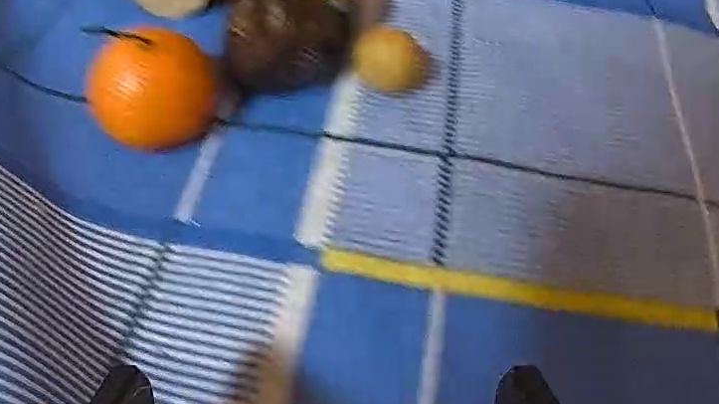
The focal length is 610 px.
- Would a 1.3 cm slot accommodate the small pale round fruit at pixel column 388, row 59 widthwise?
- No.
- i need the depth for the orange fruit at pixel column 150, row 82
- Relative to the camera, the orange fruit at pixel column 150, row 82 sits at a depth of 17 cm.
